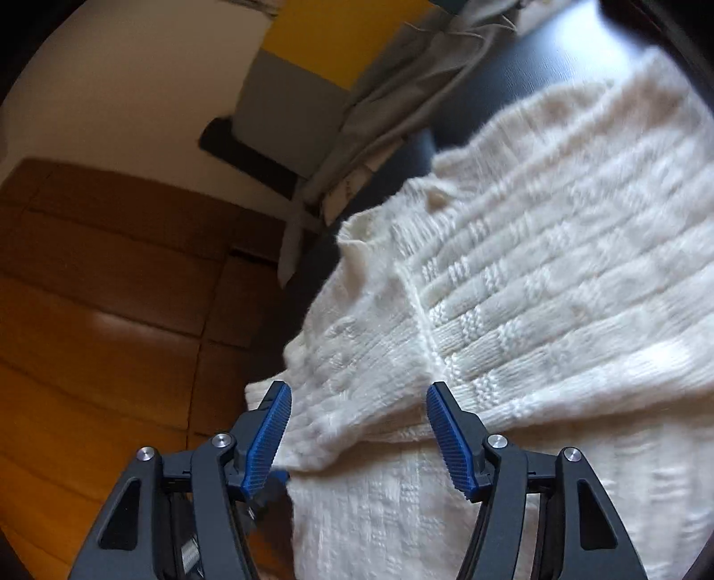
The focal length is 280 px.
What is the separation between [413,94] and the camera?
44.1cm

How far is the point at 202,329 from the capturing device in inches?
40.68

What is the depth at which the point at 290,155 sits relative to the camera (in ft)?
2.750

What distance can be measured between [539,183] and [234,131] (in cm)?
105.8

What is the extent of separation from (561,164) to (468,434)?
156mm

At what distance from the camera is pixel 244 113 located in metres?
0.726

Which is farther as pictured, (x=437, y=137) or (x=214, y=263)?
(x=214, y=263)

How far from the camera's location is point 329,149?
777mm

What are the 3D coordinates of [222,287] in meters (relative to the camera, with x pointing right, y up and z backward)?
(-0.608, 0.079, -1.141)

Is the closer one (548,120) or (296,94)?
(548,120)

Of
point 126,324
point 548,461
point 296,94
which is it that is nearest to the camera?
point 548,461

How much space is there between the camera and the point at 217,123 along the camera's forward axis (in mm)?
815

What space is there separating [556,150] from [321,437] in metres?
0.288

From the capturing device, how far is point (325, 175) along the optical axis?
740 millimetres

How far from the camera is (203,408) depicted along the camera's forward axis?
3.026ft

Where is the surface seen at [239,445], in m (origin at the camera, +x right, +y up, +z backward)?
(-0.035, -0.042, -0.069)

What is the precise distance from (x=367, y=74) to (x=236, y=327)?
42.12 inches
